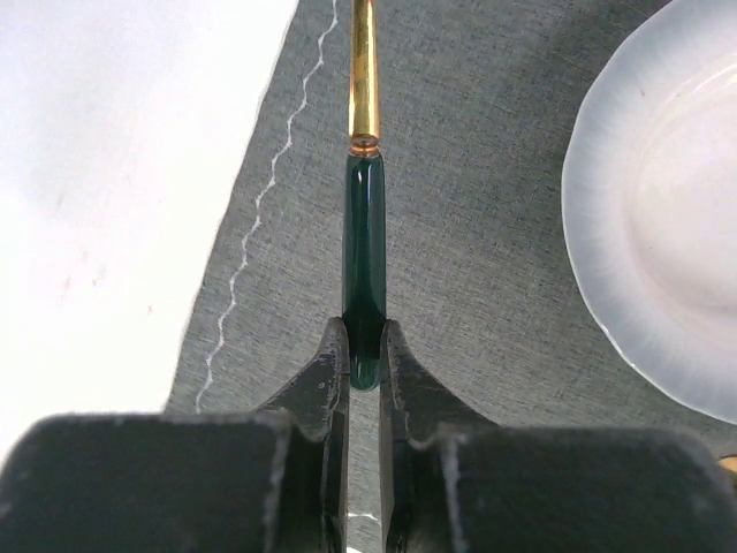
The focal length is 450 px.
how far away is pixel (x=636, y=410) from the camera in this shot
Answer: Around 25.0 centimeters.
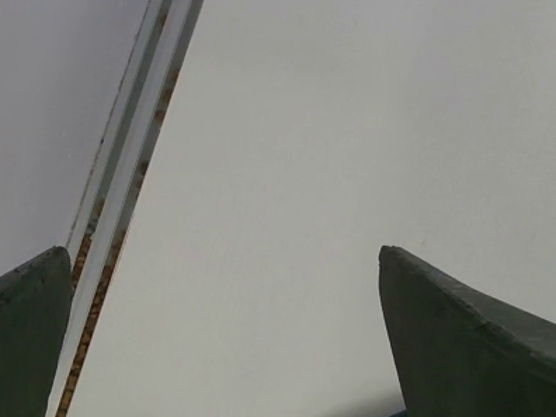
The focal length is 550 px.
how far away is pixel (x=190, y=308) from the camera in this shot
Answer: Around 34.8 centimeters.
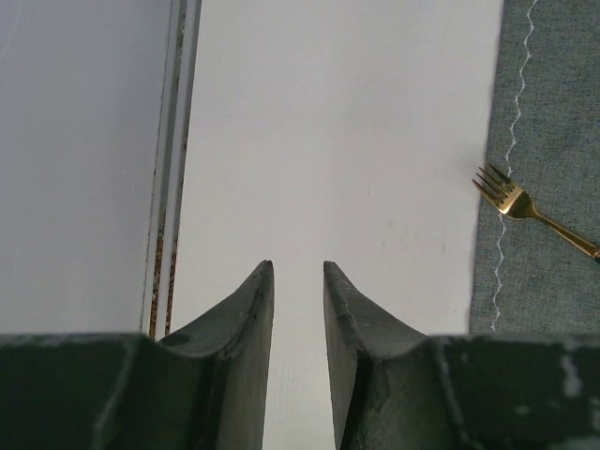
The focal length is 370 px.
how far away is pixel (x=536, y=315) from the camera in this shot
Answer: Around 28.7 centimeters.
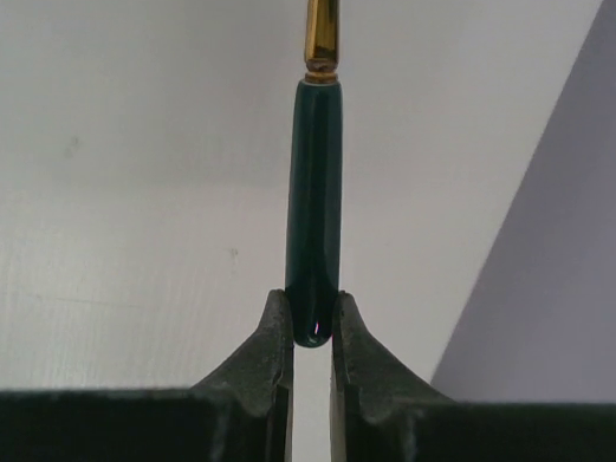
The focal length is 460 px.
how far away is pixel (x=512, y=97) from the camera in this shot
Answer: Around 23.8 centimeters.
